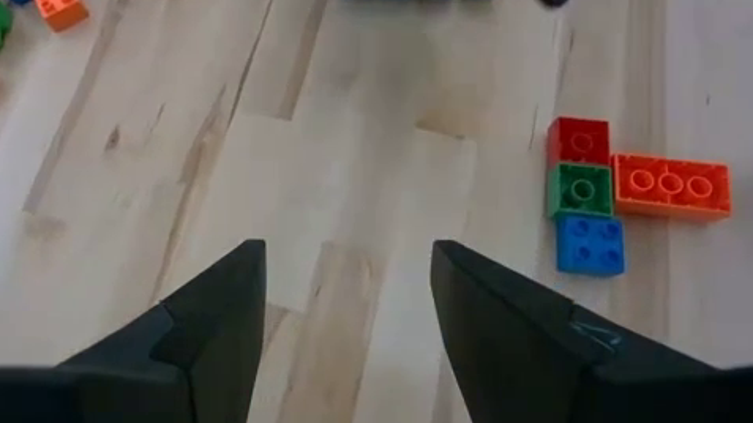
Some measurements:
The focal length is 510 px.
Operator: Tell me: which way should the gripper move sideways to line up with the chunky green plastic brick near (578,187), left or right?
Robot: right
Operator: where is the chunky green plastic brick near (578,187) relative to the tiny blue one-stud block near (589,235) in camera left/right, up/down, forward/back terms?
Robot: 0.0 inches left, then 1.1 inches up, then 0.5 inches forward
